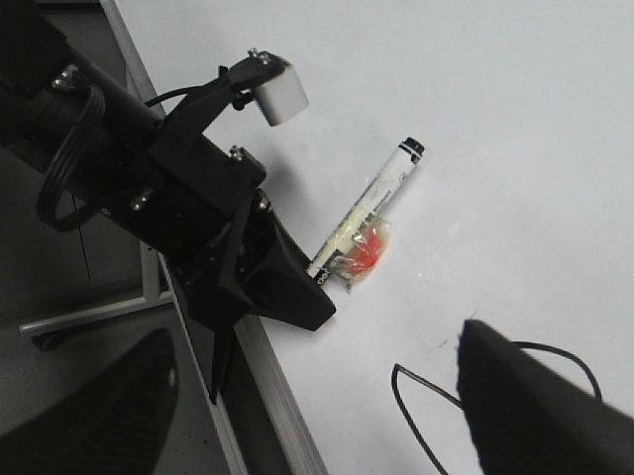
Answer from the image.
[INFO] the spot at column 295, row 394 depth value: 0.302 metres
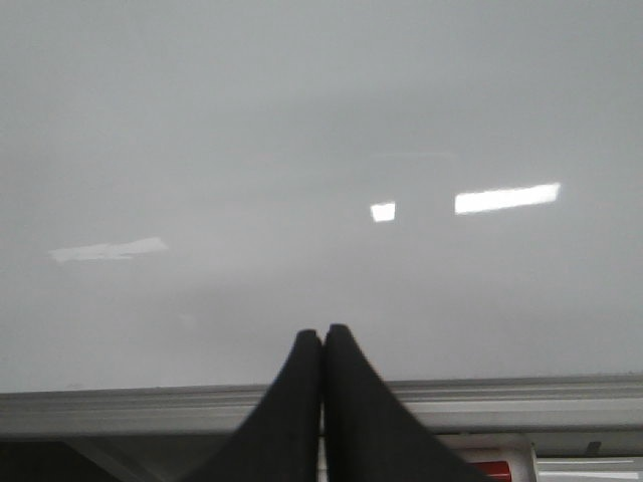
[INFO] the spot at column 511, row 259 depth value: 0.190 metres
